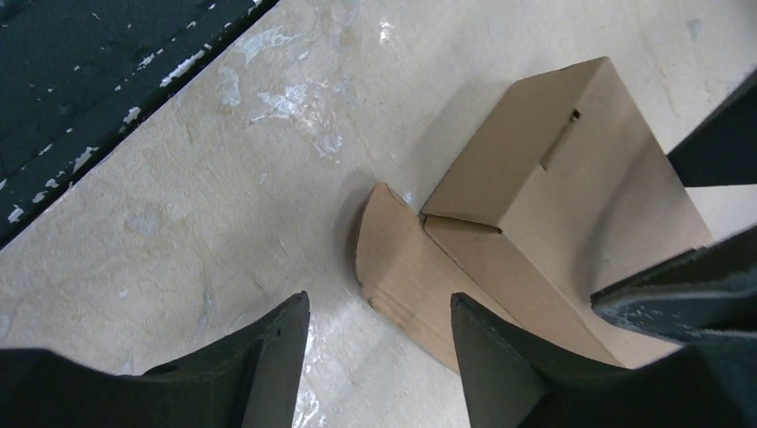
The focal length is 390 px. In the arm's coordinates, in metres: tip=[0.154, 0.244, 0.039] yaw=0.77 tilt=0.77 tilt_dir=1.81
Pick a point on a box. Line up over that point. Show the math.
Box: pixel (561, 209)
Spot straight below the gripper: (350, 266)
Gap right in the image ≈ 0.068 m
Gap up in the image ≈ 0.029 m
Image right, in the arm's axes = (cos(yaw), sin(yaw)) = (cos(0.77), sin(0.77)) = (0.718, 0.696)
Image up, in the arm's axes = (-sin(yaw), cos(yaw)) = (-0.696, 0.718)
Move = gap right · image right + gap up · image up = 0.068 · (0.718, 0.696) + 0.029 · (-0.696, 0.718) = (0.029, 0.068) m
New position = tip + move = (0.154, 0.244) + (0.029, 0.068) = (0.183, 0.312) m
Length of the move = √(0.029² + 0.068²) = 0.074 m
Lined up before moving (within 0.02 m)? 0.074 ≥ 0.02, so no
